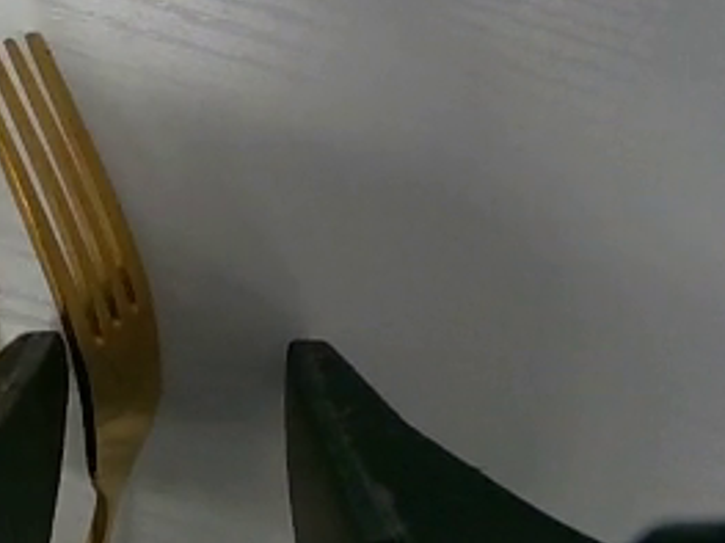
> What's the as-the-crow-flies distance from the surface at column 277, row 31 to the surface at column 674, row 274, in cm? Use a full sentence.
Taking depth into account, the surface at column 277, row 31 and the surface at column 674, row 274 are 6.1 centimetres apart.
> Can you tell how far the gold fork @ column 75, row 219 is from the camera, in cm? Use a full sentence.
In camera coordinates, the gold fork @ column 75, row 219 has a depth of 14.2 centimetres.
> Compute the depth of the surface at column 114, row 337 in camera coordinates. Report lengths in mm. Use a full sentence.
From where the picture was taken, the surface at column 114, row 337 is about 146 millimetres away.
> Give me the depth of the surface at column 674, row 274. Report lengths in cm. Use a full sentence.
The surface at column 674, row 274 appears at a camera distance of 14.8 centimetres.
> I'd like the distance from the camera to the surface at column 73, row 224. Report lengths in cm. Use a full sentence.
The range from the camera to the surface at column 73, row 224 is 14.2 centimetres.
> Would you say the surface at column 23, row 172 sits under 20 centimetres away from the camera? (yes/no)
Yes
